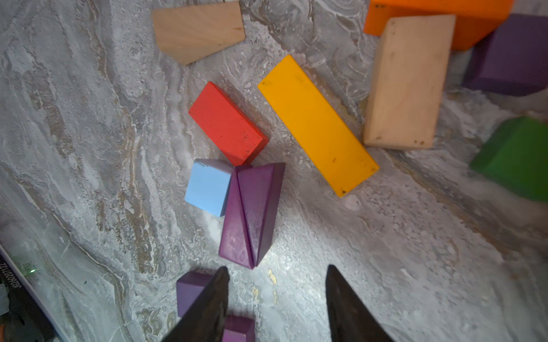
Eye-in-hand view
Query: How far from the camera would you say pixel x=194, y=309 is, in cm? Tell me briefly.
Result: About 6.7 centimetres.
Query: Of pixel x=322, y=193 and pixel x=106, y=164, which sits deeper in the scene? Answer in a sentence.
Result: That's pixel x=106, y=164.
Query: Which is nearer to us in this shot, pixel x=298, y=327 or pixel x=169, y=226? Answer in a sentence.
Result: Pixel x=298, y=327 is nearer the lens.
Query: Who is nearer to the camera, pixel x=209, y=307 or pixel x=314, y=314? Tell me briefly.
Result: Should be pixel x=209, y=307.
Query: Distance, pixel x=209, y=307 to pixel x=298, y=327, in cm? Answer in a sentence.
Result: The distance is about 11.0 centimetres.
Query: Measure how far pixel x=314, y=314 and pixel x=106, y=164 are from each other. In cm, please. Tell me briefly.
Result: About 23.6 centimetres, straight-line.
